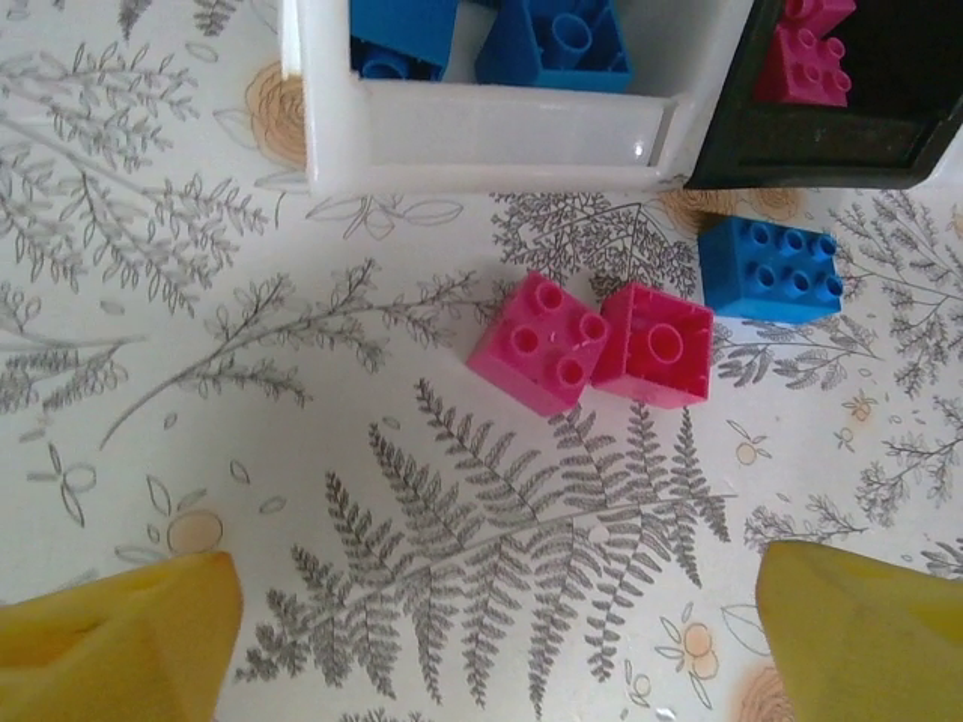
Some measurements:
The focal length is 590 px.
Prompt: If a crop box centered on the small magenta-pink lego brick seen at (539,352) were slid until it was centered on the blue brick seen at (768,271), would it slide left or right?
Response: right

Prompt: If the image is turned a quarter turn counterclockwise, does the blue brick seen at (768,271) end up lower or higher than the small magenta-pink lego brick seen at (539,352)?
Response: higher

